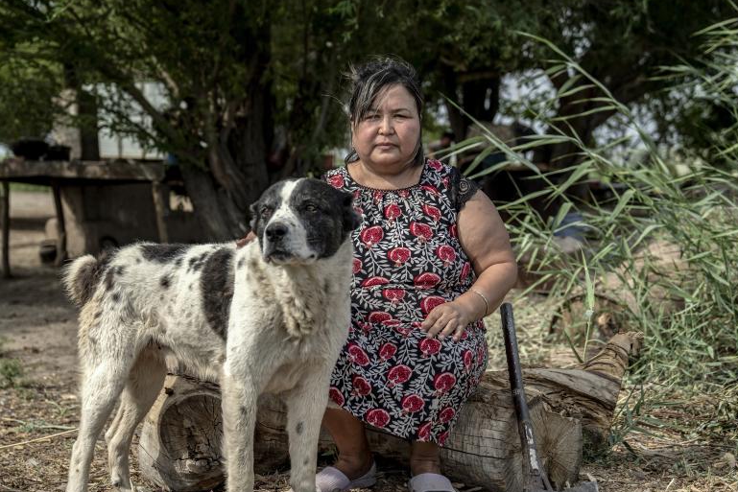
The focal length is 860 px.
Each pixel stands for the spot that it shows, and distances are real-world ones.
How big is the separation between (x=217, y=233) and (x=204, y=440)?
17.8 feet

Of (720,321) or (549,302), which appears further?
(549,302)

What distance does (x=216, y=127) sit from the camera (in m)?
8.75

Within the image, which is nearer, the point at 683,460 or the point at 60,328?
the point at 683,460

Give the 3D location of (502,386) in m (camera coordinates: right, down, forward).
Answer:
(0.57, 0.60, 3.67)

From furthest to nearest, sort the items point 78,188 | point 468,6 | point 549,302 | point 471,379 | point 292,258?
point 78,188, point 468,6, point 549,302, point 471,379, point 292,258

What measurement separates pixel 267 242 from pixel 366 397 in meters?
0.91

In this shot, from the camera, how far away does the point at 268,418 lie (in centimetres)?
366

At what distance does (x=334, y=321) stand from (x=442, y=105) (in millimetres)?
12324

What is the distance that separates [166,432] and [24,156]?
8347mm

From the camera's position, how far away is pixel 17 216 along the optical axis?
2084cm

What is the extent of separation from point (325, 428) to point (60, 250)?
874 cm

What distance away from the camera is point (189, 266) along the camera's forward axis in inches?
128

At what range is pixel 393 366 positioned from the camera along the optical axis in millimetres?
3271

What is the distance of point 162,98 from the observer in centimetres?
1031

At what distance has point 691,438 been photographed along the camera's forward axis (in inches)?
162

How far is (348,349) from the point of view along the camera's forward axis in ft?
10.9

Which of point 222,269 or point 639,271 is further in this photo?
point 639,271

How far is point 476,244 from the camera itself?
11.3ft

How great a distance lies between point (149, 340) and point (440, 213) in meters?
1.24

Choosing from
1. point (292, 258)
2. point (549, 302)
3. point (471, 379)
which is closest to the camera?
point (292, 258)

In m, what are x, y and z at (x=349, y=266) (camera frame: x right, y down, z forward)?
(-0.07, 0.07, 3.01)

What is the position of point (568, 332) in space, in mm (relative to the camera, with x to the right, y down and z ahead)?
(1158, 501, 4991)
